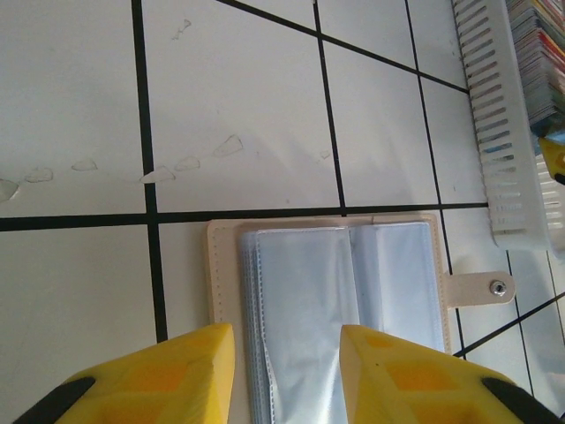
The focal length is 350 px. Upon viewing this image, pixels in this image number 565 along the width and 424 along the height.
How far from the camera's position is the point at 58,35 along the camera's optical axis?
115mm

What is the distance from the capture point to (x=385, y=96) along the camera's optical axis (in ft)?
0.74

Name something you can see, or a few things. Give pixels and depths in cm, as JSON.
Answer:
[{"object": "card holder", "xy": [309, 291], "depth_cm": 15.1}]

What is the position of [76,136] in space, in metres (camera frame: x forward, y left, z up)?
(0.114, 0.068, 0.026)

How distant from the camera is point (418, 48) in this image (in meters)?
0.26

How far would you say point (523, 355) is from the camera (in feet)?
0.96

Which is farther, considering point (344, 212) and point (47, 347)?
point (344, 212)

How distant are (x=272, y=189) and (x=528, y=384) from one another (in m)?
0.29

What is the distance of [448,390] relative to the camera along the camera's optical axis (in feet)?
0.20

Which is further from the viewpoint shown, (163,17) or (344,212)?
(344,212)

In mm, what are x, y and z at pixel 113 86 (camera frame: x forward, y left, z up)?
(124, 60, 46)

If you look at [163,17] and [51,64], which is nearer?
[51,64]

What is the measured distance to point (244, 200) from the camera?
5.89 inches

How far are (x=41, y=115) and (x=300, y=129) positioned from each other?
10.9 cm

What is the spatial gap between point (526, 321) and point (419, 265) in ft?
0.59

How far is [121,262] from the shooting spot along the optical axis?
11.7 centimetres

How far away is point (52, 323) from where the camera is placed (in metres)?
0.10

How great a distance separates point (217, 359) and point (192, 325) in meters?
0.06
